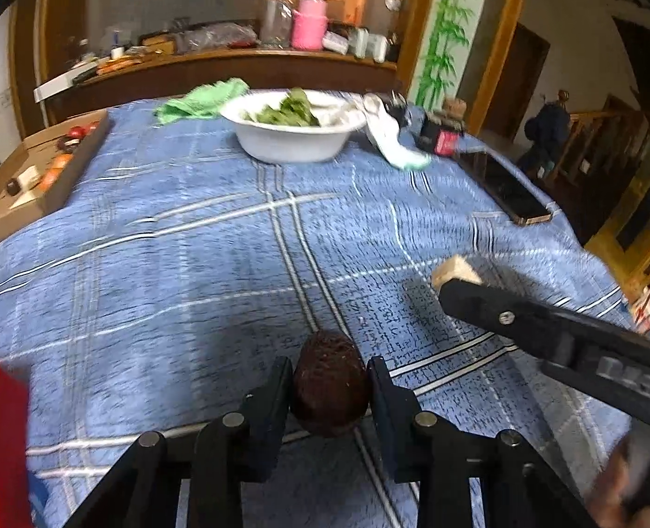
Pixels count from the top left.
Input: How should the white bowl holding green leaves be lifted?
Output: It should be held securely by the rim or sides and kept level so that the leaves do not spill.
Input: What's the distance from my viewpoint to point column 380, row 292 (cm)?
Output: 17.9
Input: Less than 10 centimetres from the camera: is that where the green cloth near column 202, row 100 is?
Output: no
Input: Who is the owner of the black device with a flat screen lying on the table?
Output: The photo cannot show this.
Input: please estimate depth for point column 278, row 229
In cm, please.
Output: 20.3
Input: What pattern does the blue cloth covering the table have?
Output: It has pale crossing stripes over a surface of fine, dark, text-like markings.
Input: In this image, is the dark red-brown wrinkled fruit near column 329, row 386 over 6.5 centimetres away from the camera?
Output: yes
